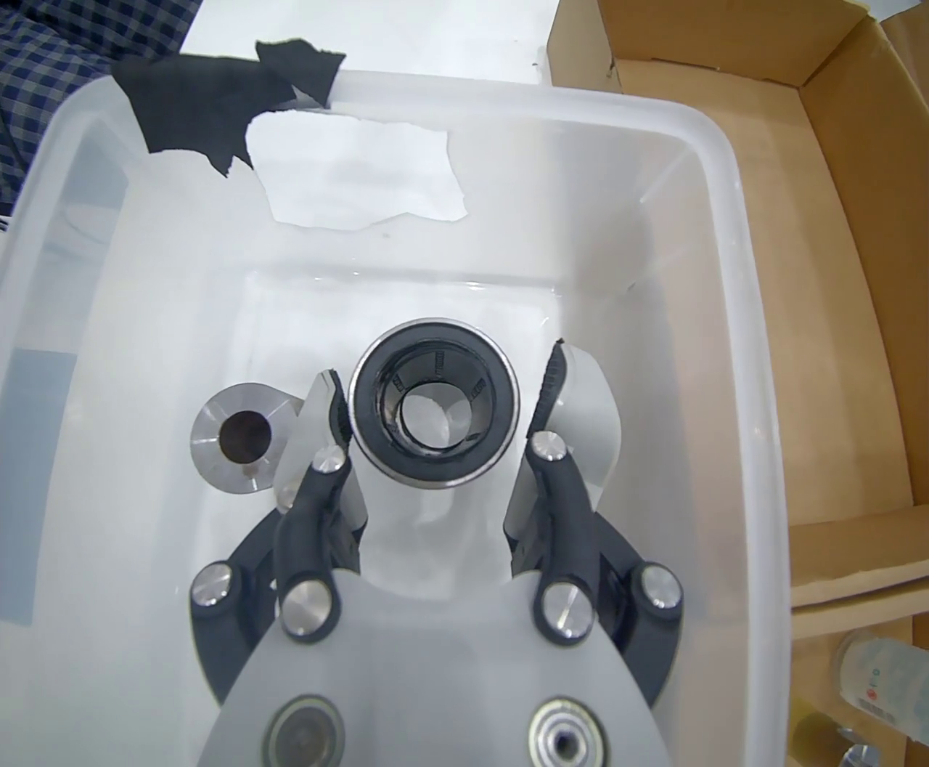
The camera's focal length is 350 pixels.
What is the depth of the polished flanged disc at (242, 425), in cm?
11.5
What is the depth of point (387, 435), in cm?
10.2
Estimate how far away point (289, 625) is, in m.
0.053
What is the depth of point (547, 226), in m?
0.143
